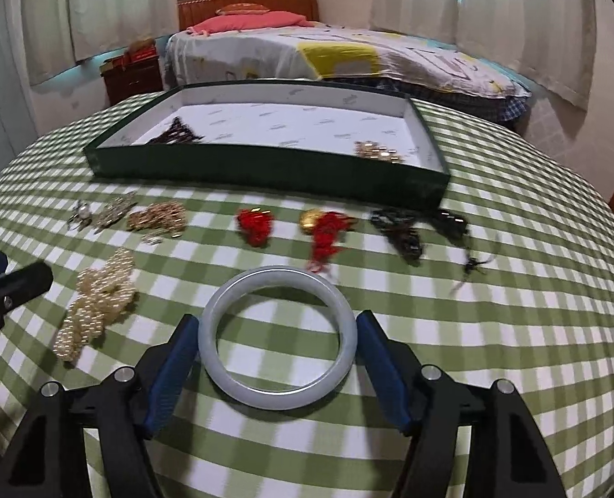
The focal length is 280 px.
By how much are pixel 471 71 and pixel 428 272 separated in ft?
4.060

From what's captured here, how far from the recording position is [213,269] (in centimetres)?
15.3

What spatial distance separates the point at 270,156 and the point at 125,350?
15.1 centimetres

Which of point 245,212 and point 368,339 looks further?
point 245,212

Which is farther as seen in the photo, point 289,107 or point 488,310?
point 289,107

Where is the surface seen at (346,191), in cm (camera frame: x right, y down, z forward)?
(2.9, -4.1, 19.6)

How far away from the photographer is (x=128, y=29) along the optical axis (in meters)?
1.353

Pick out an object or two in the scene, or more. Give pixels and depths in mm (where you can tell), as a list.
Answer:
- gold chain (378, 151)
- shallow dark-green box (267, 173): 196 mm

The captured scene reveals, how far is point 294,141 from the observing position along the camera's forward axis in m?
0.262

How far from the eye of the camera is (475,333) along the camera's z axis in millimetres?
129

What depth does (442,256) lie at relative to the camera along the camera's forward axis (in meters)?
0.166

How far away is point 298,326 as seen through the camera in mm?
131

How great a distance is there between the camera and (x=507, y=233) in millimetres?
187

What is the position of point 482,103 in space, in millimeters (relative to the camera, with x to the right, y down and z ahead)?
(737, -584, 861)

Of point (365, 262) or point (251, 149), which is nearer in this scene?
point (365, 262)

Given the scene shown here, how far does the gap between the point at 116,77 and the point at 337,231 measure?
87.67 inches

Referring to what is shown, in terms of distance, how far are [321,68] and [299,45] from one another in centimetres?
7.1

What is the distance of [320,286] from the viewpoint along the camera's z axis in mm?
129
